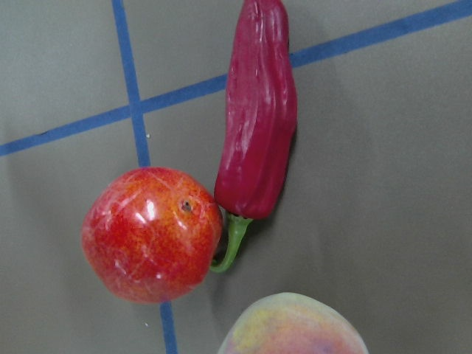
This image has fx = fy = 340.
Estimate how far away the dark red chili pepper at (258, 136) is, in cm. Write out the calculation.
Real size ≈ 3.7 cm
Endpoints: (225, 133), (290, 140)
Apparent size = sqrt((290 - 225)^2 + (140 - 133)^2) = 65 px
Depth = focal length * real size / apparent size = 340 * 3.7 / 65 = 19.4 cm
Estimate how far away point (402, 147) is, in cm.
19.3
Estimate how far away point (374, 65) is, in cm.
19.8
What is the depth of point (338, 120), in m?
0.205
